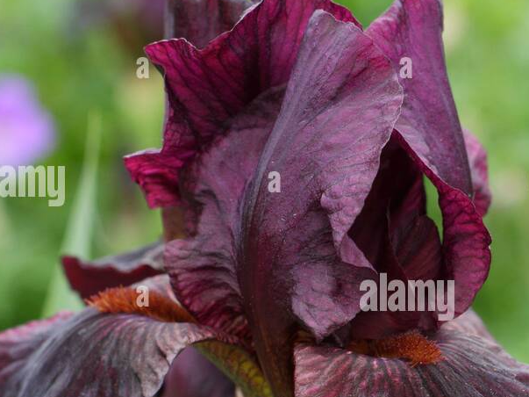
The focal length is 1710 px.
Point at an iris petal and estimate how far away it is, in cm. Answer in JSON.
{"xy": [296, 202], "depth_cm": 29.5}
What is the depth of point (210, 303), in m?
0.308
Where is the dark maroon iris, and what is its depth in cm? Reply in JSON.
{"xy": [299, 324], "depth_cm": 29.8}
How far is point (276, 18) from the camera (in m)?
0.300
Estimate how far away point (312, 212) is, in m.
0.294
